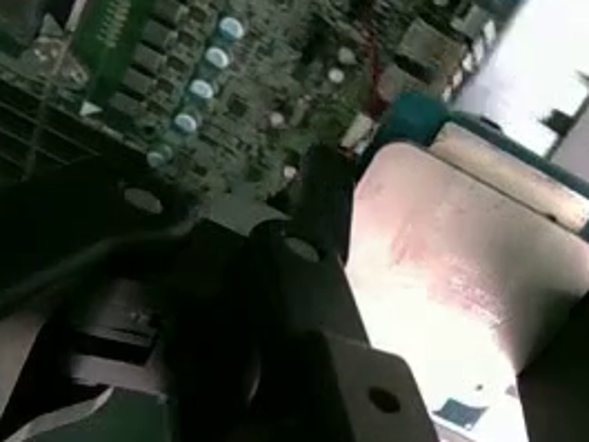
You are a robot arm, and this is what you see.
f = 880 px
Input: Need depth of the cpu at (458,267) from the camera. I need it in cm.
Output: ~14.7 cm.
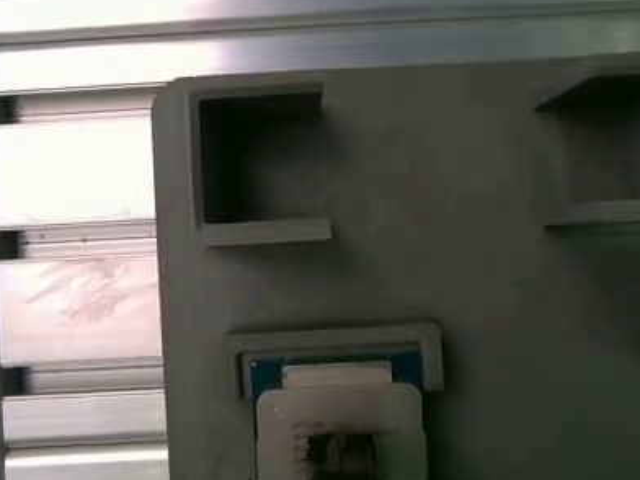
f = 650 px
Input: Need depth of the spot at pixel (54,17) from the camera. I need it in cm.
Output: ~18.6 cm.
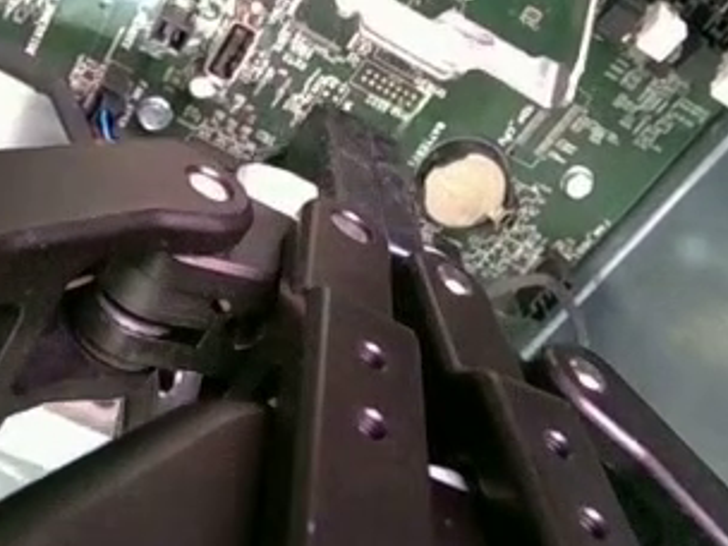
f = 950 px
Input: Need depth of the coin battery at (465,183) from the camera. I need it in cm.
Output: ~22.6 cm.
